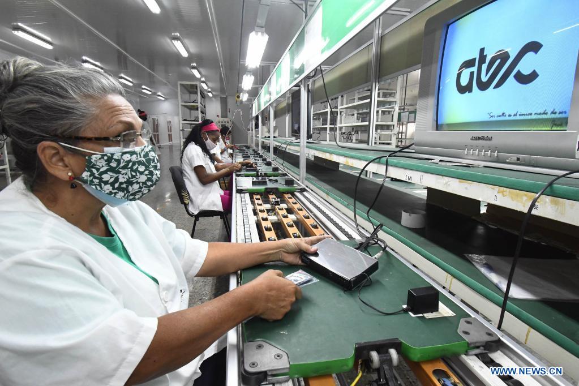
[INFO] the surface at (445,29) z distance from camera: 0.69 m
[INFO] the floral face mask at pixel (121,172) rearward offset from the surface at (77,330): 0.16 m
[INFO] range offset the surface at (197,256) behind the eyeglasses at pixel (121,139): 0.14 m
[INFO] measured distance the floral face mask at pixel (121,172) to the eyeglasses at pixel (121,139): 0.05 m
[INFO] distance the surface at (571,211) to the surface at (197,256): 0.57 m
